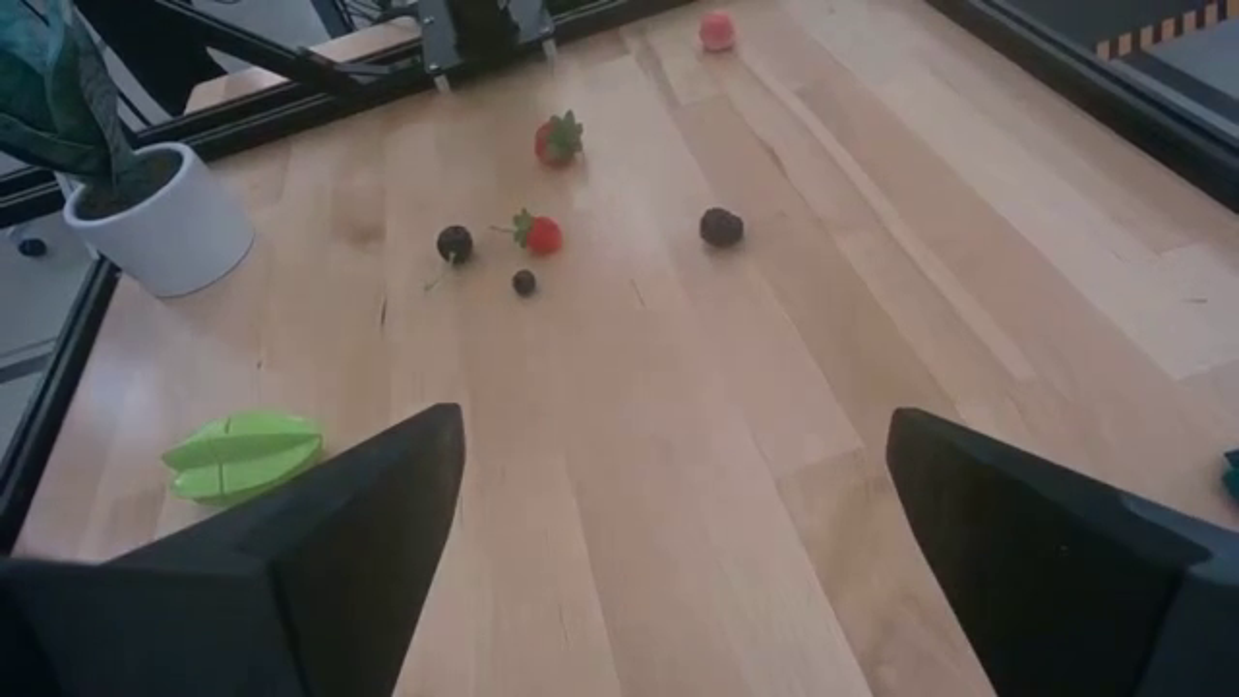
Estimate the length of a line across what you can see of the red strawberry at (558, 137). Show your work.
Actual span ≈ 3.5 cm
Edge pixels: (558, 117), (558, 165)
Span in the image = 165 - 117 = 48 px
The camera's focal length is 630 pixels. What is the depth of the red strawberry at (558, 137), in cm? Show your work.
Depth = focal length · actual span / span in the image = 630 · 3.5 / 48 = 45.9 cm
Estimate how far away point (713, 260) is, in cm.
39.2
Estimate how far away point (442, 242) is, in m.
0.43
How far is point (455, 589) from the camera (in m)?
0.29
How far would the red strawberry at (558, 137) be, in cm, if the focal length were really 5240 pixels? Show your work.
Depth = focal length · actual span / span in the image = 5240 · 3.5 / 48 = 382.1 cm
